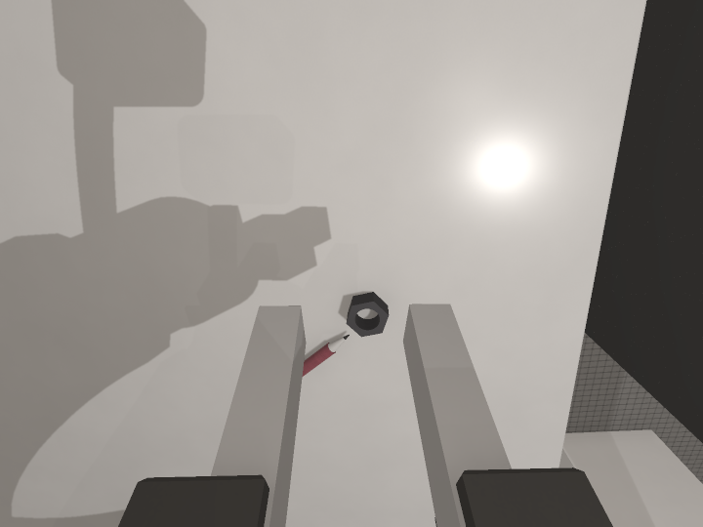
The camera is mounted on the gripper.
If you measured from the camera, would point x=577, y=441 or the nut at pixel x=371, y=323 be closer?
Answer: The nut at pixel x=371, y=323.
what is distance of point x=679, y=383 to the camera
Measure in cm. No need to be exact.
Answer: Around 55 cm.
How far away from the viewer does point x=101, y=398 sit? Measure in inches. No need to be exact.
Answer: Around 11 in.
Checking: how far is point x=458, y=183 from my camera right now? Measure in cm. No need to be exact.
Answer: Around 19 cm.
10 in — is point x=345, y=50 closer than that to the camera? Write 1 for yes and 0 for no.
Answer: 1
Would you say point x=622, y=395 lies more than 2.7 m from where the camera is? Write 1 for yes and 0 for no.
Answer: 0
